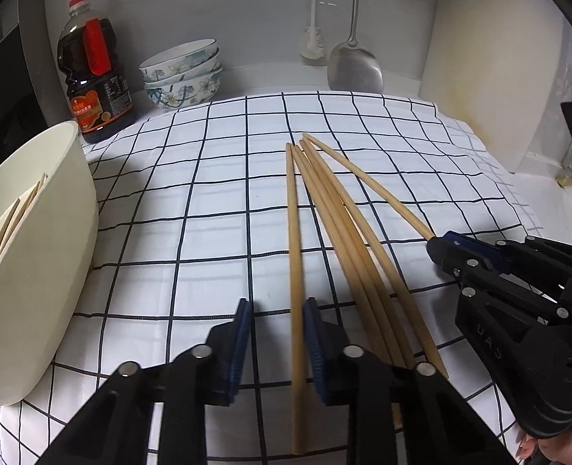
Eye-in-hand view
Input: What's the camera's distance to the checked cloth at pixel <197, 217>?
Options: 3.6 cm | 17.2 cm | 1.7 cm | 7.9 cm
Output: 17.2 cm
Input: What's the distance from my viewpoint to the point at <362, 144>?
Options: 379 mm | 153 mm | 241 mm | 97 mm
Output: 241 mm
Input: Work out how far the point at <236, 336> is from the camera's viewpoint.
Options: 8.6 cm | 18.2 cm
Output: 8.6 cm
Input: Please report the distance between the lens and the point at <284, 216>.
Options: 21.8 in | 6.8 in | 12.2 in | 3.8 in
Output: 6.8 in
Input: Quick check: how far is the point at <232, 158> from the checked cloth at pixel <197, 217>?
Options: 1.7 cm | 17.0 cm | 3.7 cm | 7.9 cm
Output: 7.9 cm
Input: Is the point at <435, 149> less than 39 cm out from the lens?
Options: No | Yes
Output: Yes
